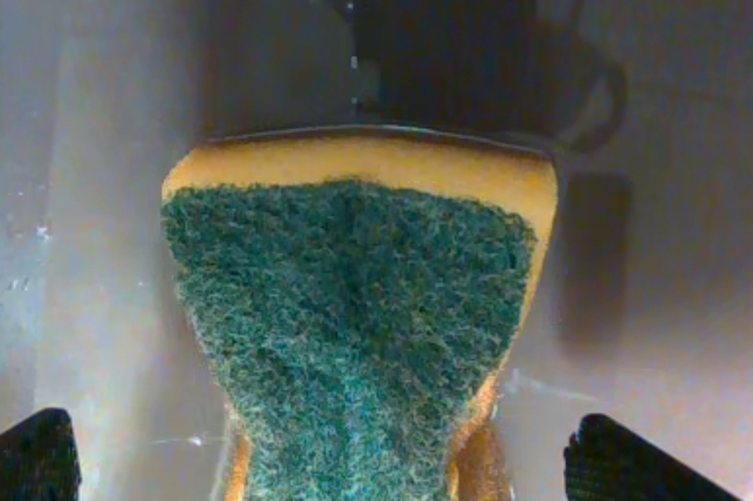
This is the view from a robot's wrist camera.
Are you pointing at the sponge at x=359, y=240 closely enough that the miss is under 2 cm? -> No.
